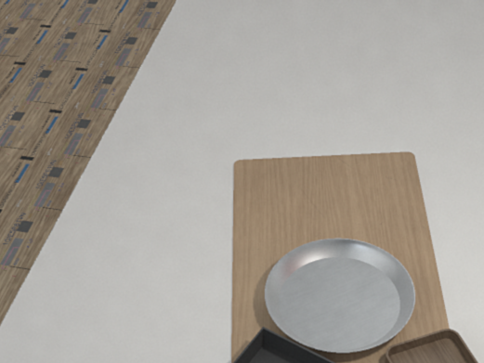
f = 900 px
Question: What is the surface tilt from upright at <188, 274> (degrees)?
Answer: 90 degrees

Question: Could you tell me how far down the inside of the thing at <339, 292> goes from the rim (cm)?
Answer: 1.8 centimetres

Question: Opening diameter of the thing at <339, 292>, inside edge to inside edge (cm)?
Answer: 17.6 centimetres

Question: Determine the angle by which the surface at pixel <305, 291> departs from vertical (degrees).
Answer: 90 degrees

